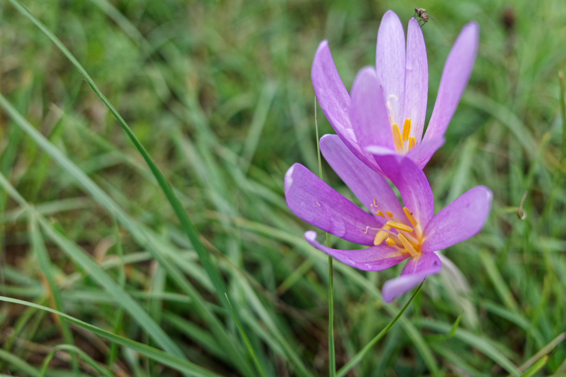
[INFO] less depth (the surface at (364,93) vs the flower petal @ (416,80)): The surface at (364,93).
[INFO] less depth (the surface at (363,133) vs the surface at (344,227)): The surface at (363,133).
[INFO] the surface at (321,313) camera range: 255 mm.
